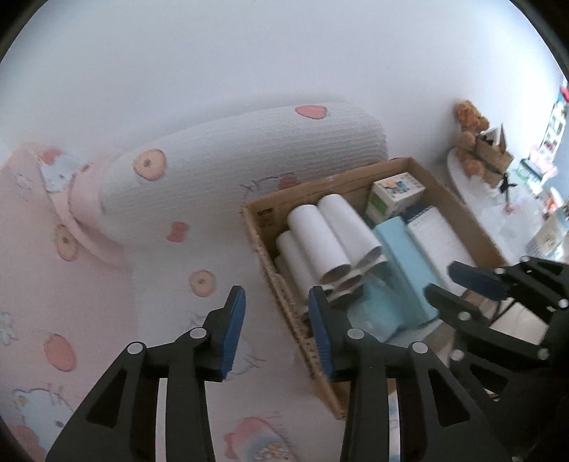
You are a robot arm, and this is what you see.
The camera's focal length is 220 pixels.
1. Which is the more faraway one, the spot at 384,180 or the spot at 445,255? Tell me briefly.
The spot at 384,180.
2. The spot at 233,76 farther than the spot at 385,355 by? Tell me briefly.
Looks like 0.247 meters.
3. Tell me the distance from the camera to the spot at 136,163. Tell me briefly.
I'd say 0.283 meters.
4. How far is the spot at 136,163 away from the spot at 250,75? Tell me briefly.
Around 0.254 meters.
